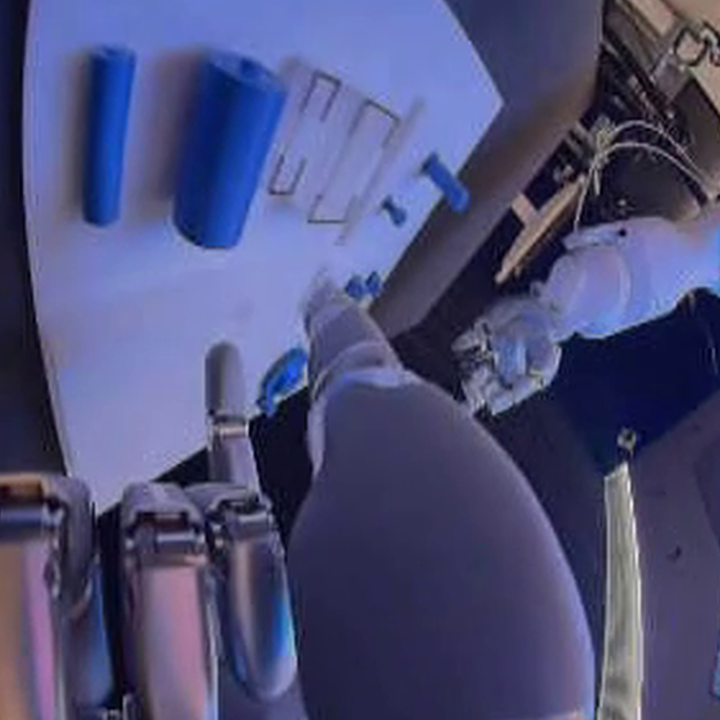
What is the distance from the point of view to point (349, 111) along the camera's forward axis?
0.17 meters

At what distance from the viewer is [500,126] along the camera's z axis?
37.4 centimetres

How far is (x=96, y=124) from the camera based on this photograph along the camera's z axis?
0.08 meters

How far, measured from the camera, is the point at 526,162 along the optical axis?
56.4 cm

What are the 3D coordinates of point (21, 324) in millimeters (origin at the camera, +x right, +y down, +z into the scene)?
(-145, -22, 105)

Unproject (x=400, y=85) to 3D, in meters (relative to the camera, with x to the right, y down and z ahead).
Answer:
(0.031, -0.142, 0.205)

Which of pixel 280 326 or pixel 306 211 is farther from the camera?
pixel 280 326

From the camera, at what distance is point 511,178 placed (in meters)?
0.56

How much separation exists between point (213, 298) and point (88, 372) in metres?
0.09

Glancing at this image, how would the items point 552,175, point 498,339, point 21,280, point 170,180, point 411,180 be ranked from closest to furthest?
point 21,280 → point 170,180 → point 411,180 → point 498,339 → point 552,175

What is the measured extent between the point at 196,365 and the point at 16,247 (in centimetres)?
16.1

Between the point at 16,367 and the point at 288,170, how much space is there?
0.515 feet

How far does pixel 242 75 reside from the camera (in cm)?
10.1

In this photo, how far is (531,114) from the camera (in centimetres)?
41.2

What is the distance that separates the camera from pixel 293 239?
0.24m

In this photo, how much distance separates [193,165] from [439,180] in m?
0.22

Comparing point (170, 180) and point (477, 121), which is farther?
point (477, 121)
